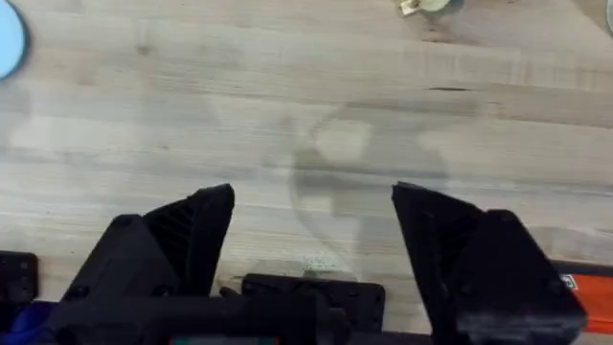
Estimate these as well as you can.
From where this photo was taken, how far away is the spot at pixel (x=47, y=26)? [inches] Somewhere near 18.2in.
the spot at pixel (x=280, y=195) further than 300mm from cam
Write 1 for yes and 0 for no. 1
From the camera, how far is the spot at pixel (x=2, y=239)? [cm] Around 49.9cm.
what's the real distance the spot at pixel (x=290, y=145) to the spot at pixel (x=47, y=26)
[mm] approx 357mm
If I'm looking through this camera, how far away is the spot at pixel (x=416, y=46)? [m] About 0.456m from the camera.
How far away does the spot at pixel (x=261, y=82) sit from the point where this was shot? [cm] The depth is 46.5cm.
